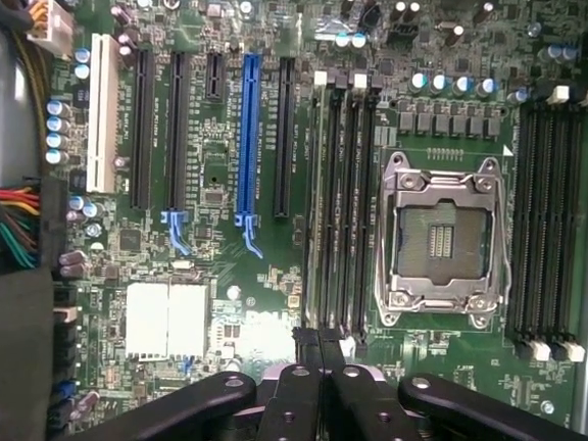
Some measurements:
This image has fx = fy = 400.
### Is it more than 20 centimetres from the camera to point 333,213?
(a) Yes
(b) No
a

### Find the depth of point 124,248.
(a) 23.6 centimetres
(b) 13.4 centimetres
a

### Am I right that point 131,30 is closer to the camera than point 105,434, or not?
(a) Yes
(b) No
b

### camera to point 138,355 distance pls
(a) 8.3 centimetres
(b) 4.9 centimetres
(c) 14.0 centimetres
(d) 23.7 centimetres
d

### need distance point 333,213 to point 138,355
(a) 5.4 centimetres
(b) 14.2 centimetres
(c) 8.8 centimetres
(d) 3.4 centimetres
b

### what is distance of point 413,213 to the camera
(a) 11.1 centimetres
(b) 23.5 centimetres
(c) 49.8 centimetres
b

### Tell me how far it is between point 124,248 and point 413,213.
(a) 33.6 centimetres
(b) 8.7 centimetres
(c) 17.1 centimetres
c

### Camera distance of point 518,314?
(a) 51.0 centimetres
(b) 109.9 centimetres
(c) 11.0 centimetres
(d) 23.6 centimetres
d

